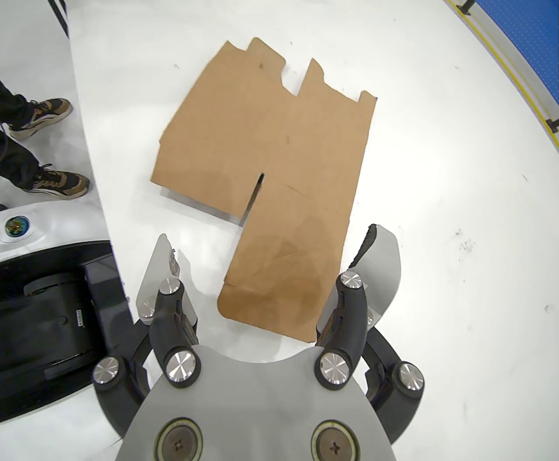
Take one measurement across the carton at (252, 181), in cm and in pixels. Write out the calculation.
Real size ≈ 15.9 cm
Edges: (157, 152), (350, 211)
Size in the image = √((350 - 157)² + (211 - 152)²) = 202 px
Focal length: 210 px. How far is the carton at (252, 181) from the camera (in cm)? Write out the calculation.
Depth = focal length · real size / size in the image = 210 · 15.9 / 202 = 16.5 cm
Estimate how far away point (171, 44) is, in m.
0.202
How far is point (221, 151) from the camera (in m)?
0.162
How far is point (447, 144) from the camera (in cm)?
22.2
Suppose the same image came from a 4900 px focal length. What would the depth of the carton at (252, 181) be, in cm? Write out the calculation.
Depth = focal length · real size / size in the image = 4900 · 15.9 / 202 = 385.7 cm
